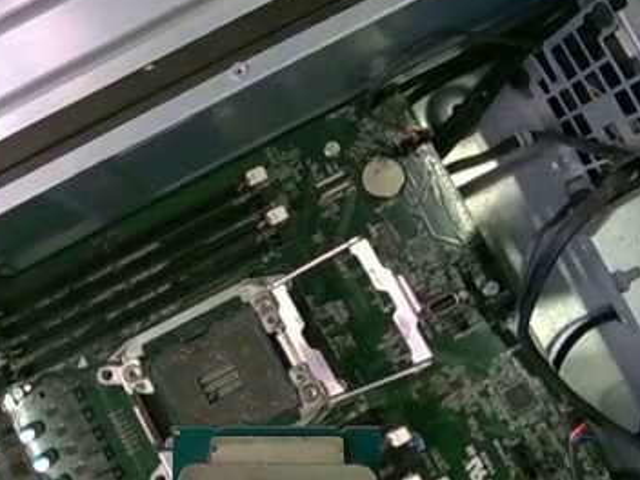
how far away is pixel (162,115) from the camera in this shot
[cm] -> around 19.8 centimeters
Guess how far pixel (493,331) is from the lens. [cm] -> around 35.5 centimeters
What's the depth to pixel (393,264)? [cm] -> around 35.3 centimeters
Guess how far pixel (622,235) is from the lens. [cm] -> around 27.9 centimeters
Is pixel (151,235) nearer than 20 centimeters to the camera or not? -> no
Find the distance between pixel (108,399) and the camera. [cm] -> around 33.3 centimeters
